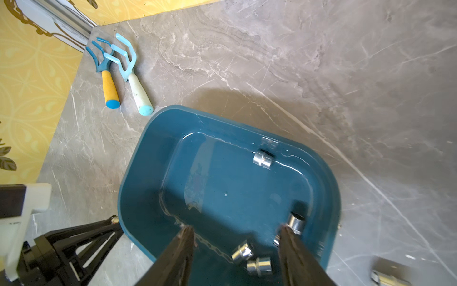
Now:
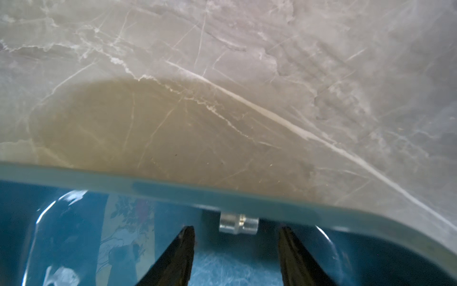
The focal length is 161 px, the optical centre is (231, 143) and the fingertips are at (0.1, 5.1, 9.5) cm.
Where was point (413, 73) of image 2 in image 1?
[386, 107]
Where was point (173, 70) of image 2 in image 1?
[248, 87]
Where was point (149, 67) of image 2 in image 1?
[237, 84]
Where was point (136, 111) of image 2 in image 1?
[227, 104]
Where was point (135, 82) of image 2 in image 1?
[229, 90]
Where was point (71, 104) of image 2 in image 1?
[200, 96]
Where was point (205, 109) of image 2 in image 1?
[259, 109]
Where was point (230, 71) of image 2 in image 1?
[276, 92]
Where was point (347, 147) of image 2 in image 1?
[331, 141]
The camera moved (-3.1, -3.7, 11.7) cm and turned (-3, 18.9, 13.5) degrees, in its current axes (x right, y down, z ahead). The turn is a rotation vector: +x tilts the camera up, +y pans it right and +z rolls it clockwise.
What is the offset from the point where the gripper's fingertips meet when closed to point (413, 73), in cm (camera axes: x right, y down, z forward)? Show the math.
Same point in image 1: (386, 107)
Lens distortion: small
Corrected for the turn = (386, 107) rotated by (3, -18.9, -13.5) degrees = (298, 83)
Shift in x = 298 - 413 = -115 px
Pixels from centre = 298 - 231 = 67 px
Depth = (focal length * move right - pixels from centre * move ahead) / shift = (161 * (-3.1) - 67 * 11.7) / (-115) = (-499.1 - 783.9) / (-115) = -1283 / (-115) = 11.2 cm
Right of the camera: about 12.7 cm
Down from the camera: about -4.6 cm
From the fingertips = (right, down, depth) - fingertips = (12.7, -4.6, 11.2) - (0.1, 5.1, 9.5) = (12.6, -9.7, 1.7) cm
Between the fingers? no
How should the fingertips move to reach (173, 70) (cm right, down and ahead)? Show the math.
Same point in image 1: (248, 87)
Lens distortion: small
Corrected for the turn = (248, 87) rotated by (3, -18.9, -13.5) degrees = (179, 79)
Shift in y = 79 - 70 = 9 px, too small to triangulate
Estimated depth: about 12.6 cm
Right of the camera: about -4.6 cm
Down from the camera: about -5.4 cm
From the fingertips = (right, down, depth) - fingertips = (-4.6, -5.4, 12.6) - (0.1, 5.1, 9.5) = (-4.7, -10.5, 3.1) cm
Between the fingers? no
